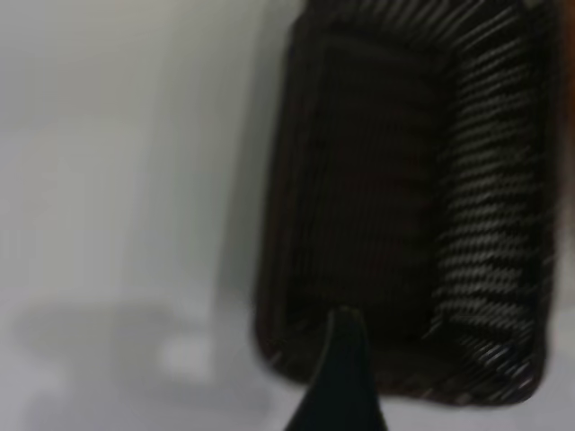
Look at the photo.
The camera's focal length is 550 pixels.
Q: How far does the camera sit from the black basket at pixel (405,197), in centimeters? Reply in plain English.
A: The depth of the black basket at pixel (405,197) is 43.8 centimeters.
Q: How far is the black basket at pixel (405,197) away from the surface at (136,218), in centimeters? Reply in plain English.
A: The vector from the black basket at pixel (405,197) to the surface at (136,218) has a length of 20.7 centimeters.
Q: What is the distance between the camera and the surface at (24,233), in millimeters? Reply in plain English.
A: The distance from the camera to the surface at (24,233) is 370 millimeters.
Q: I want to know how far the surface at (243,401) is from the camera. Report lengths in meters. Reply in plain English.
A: Measured from the camera, the surface at (243,401) is 0.386 meters away.
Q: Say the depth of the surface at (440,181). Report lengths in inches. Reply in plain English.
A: The estimated depth of the surface at (440,181) from the camera is 17.5 inches.
